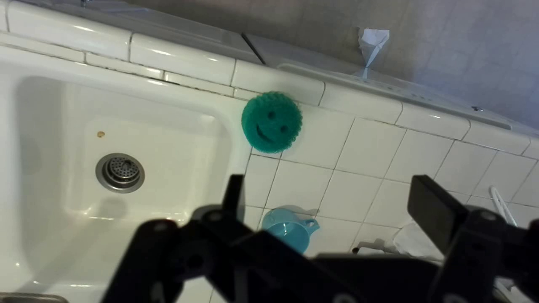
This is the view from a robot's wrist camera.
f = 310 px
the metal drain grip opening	11.1 centimetres.
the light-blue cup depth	59.3 centimetres.
